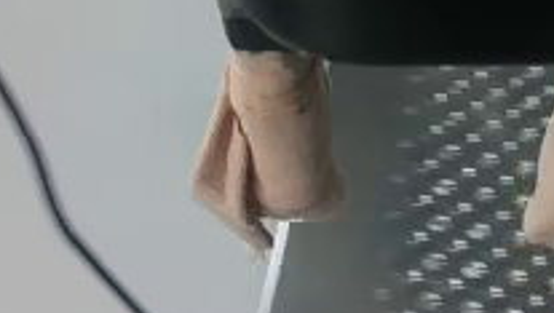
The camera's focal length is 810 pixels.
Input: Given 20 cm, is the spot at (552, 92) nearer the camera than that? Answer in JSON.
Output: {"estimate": false}
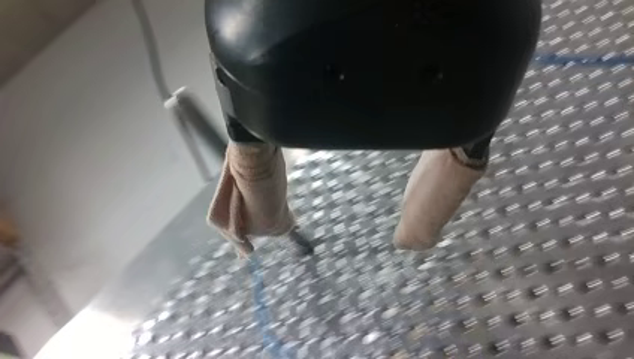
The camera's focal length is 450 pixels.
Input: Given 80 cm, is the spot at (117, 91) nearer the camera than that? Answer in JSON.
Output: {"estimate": false}
